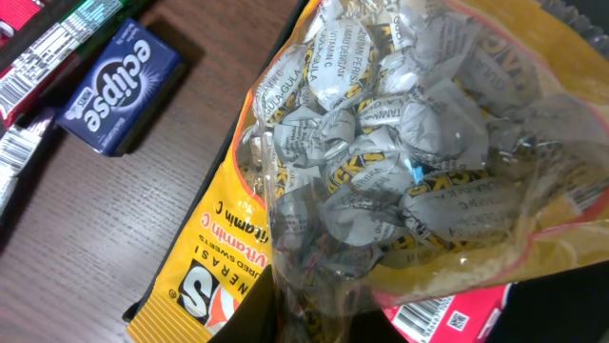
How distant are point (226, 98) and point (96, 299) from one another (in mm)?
169

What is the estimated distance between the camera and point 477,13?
0.348ft

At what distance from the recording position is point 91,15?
6.93 inches

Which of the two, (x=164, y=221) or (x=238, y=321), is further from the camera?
(x=164, y=221)

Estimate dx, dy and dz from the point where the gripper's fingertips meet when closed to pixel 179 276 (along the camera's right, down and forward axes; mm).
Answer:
(-49, 7, 25)

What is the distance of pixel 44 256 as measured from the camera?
0.21 metres

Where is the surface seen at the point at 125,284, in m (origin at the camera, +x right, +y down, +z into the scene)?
(-0.128, 0.079, 0.215)

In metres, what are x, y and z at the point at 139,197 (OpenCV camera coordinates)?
(-0.114, 0.018, 0.210)

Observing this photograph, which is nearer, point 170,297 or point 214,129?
point 170,297

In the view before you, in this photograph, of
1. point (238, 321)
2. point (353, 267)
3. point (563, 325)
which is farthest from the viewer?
point (563, 325)

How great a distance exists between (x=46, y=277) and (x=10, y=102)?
0.12 meters

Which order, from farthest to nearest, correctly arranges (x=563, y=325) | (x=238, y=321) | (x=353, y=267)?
1. (x=563, y=325)
2. (x=353, y=267)
3. (x=238, y=321)

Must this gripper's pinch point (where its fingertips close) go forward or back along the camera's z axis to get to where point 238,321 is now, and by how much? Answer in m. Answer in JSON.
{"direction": "back", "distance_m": 0.034}

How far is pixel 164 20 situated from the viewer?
200 millimetres

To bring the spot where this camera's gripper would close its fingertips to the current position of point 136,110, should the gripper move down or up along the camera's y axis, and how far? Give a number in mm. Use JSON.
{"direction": "up", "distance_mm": 71}

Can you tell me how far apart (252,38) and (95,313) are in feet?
0.72

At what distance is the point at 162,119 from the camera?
20.6 centimetres

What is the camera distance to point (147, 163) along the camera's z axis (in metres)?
0.21

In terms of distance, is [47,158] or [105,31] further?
[47,158]

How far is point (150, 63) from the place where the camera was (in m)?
0.18

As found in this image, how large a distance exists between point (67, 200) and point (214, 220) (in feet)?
0.52

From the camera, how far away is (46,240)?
0.696ft

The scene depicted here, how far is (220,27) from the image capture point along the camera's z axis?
0.20 meters

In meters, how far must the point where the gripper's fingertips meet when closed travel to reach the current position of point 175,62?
0.15

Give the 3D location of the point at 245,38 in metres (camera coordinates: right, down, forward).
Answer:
(-0.040, -0.087, 0.202)

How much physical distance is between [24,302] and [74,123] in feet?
0.46

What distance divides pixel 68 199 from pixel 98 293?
2.73 inches
